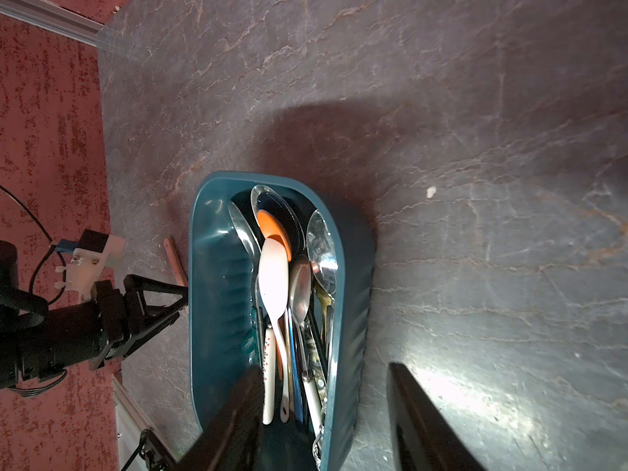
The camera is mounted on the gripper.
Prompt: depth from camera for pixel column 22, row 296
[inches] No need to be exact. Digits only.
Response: 10

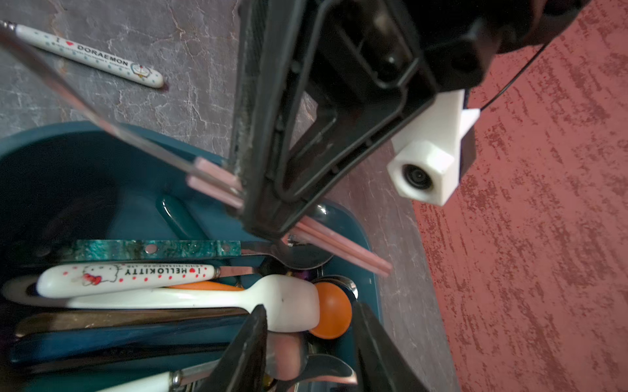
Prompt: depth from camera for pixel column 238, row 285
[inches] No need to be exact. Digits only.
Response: 7

